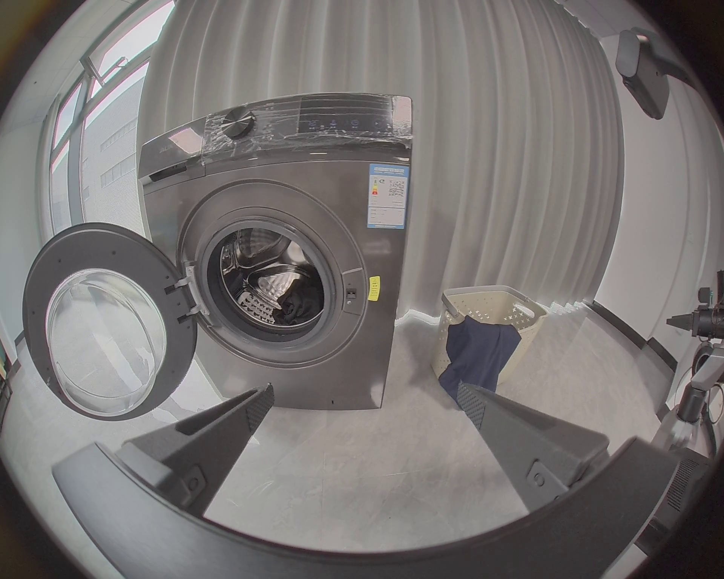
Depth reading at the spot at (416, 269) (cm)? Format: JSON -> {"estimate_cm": 105.3}
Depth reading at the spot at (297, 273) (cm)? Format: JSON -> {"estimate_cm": 68.4}
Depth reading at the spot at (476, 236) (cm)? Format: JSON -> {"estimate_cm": 92.0}
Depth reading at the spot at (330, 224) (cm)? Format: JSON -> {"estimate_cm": 34.0}
